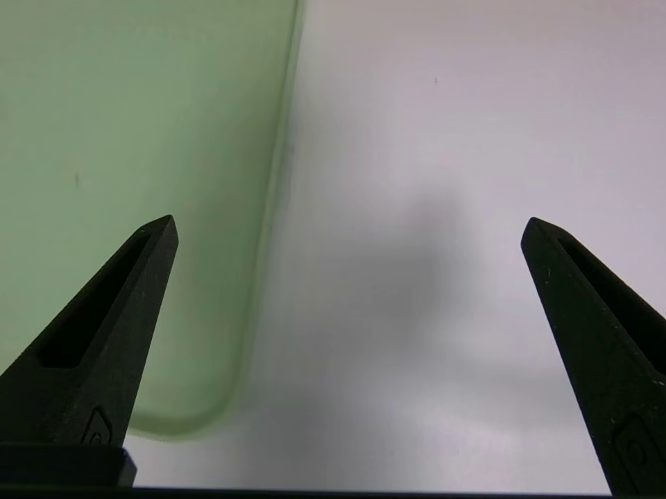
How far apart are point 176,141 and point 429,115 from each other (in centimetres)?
12.5

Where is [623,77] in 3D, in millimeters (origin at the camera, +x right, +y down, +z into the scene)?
(132, -78, 210)

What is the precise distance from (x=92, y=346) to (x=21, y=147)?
8.44 inches

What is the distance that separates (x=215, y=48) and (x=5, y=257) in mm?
155

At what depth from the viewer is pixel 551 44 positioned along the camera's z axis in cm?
21.5

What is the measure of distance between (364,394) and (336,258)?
0.06 metres

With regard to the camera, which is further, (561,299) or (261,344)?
(261,344)

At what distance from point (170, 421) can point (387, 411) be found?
101 mm

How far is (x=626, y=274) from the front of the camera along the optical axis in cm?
19.9

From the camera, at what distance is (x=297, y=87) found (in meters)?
0.22

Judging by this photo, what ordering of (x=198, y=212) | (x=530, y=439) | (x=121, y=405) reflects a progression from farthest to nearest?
(x=198, y=212) > (x=530, y=439) > (x=121, y=405)

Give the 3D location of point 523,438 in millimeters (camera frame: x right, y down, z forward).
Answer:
(81, 81, 194)

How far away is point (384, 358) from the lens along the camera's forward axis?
0.20 m

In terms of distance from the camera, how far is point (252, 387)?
0.680 feet

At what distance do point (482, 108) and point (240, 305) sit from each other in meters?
0.15

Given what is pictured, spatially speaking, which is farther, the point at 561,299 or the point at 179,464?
the point at 179,464

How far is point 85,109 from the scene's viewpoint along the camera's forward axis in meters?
0.23

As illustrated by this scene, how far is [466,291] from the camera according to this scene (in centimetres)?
20.4

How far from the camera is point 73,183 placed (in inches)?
8.94

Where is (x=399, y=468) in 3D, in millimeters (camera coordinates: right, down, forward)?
(29, 96, 197)

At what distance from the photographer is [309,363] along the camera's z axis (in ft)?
0.68

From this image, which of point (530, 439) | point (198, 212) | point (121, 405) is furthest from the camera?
point (198, 212)
